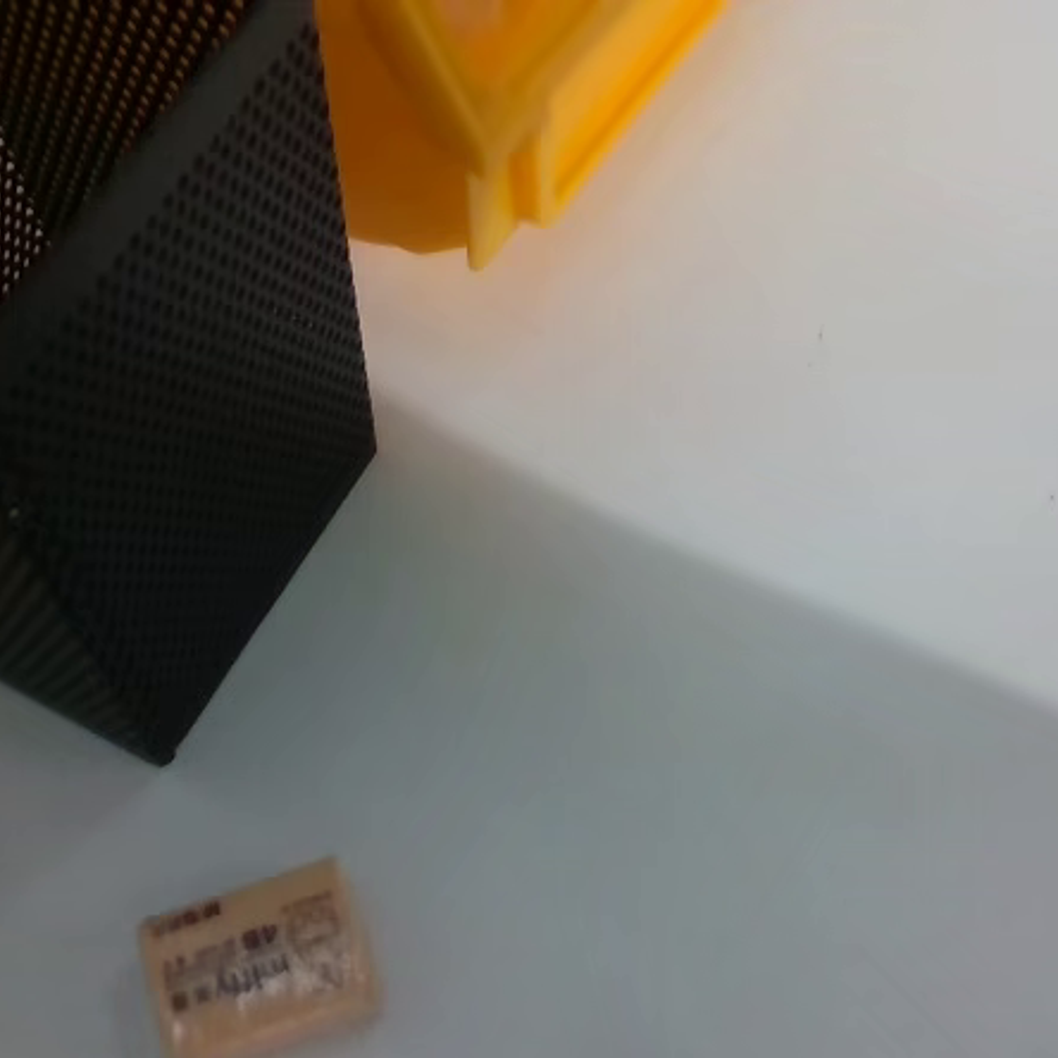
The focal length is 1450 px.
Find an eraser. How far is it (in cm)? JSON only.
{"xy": [258, 966], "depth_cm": 21.3}
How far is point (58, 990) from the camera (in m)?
0.226
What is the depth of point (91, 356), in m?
0.165
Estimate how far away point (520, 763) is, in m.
0.237
